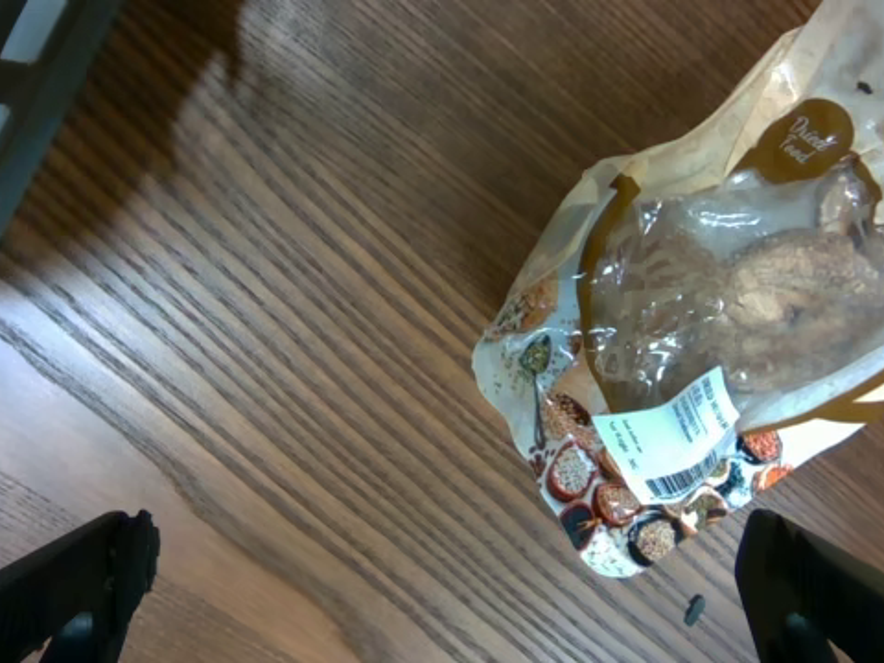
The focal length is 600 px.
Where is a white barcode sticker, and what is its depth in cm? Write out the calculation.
Pixel: (667, 441)
Endpoints: (617, 465), (736, 417)
Span in pixels = √((736 − 617)² + (465 − 417)²) = 128 px
True span ≈ 3.8 cm
Depth = focal length × true span ÷ span in pixels = 600 × 3.8 ÷ 128 = 17.8 cm
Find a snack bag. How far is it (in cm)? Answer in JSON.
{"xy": [778, 264], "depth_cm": 15.4}
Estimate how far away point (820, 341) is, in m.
0.162
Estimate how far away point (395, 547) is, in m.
0.213
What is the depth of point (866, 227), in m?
0.151
